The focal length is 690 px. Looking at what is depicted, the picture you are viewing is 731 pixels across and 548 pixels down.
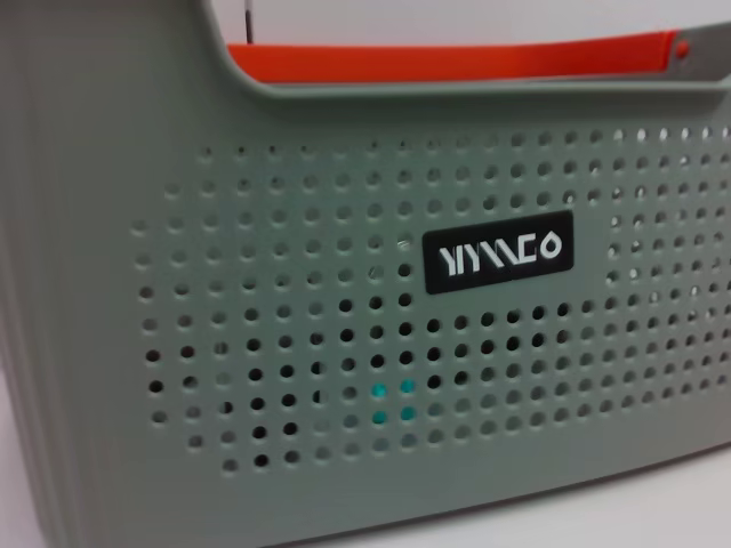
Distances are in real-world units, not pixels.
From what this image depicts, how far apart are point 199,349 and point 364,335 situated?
5.4cm

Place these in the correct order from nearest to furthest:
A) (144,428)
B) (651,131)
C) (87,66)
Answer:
(87,66) → (144,428) → (651,131)

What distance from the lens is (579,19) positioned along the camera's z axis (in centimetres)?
52.9

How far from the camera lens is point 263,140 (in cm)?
20.6

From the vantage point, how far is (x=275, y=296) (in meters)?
0.221

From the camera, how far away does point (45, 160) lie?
191 mm

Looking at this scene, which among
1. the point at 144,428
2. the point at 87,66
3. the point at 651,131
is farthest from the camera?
the point at 651,131

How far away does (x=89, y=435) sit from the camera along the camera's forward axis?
0.215m

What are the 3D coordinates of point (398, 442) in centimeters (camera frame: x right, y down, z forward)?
(1.4, 5.8, 24.5)

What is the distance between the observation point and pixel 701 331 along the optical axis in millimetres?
283

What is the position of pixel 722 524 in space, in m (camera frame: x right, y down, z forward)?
(0.137, 0.093, 0.263)

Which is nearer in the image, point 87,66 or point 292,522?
point 87,66

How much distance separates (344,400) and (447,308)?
0.047 metres

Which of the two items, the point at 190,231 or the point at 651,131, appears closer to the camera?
the point at 190,231

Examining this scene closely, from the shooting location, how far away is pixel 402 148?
22.1 centimetres

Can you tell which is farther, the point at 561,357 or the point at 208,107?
the point at 561,357

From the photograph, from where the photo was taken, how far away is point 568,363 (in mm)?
260

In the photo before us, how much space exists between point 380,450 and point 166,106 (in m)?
0.134

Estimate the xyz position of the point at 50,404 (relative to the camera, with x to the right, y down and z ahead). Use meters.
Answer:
(-0.092, 0.038, 0.211)

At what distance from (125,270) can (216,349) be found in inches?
1.48

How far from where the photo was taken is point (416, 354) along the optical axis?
0.786ft

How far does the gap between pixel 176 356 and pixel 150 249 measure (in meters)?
0.035

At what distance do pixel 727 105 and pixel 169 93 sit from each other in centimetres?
20.2
